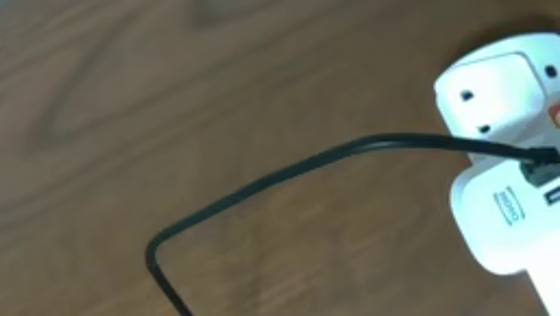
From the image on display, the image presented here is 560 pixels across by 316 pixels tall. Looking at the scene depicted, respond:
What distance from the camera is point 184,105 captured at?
44.3cm

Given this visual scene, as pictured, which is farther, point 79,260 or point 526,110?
point 79,260

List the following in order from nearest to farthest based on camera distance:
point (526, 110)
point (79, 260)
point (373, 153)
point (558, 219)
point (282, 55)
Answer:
point (558, 219)
point (526, 110)
point (373, 153)
point (282, 55)
point (79, 260)

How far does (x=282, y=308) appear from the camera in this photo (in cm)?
39.1

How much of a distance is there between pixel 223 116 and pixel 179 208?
0.060 meters

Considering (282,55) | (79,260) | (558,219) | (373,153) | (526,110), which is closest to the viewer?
(558,219)

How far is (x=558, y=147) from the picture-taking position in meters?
0.286

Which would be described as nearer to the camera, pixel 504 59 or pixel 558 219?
pixel 558 219

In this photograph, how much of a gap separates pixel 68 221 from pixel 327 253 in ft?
0.581

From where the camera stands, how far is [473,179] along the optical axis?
0.985ft

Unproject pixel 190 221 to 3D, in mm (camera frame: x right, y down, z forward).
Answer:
(-51, 38, 426)

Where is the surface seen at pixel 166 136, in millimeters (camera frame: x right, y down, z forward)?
(-66, -12, 444)

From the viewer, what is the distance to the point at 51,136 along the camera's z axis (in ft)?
1.584

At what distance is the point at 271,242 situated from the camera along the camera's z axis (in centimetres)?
40.1

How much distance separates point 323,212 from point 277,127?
5.7 centimetres

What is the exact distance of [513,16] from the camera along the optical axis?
0.365 meters

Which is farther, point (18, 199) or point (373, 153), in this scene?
point (18, 199)

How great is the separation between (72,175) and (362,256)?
0.201 m

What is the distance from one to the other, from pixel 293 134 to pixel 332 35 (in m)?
0.059

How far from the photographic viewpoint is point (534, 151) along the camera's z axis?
0.287 metres

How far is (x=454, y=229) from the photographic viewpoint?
357 mm

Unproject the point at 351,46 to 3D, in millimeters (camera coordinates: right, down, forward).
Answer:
(41, -61, 402)
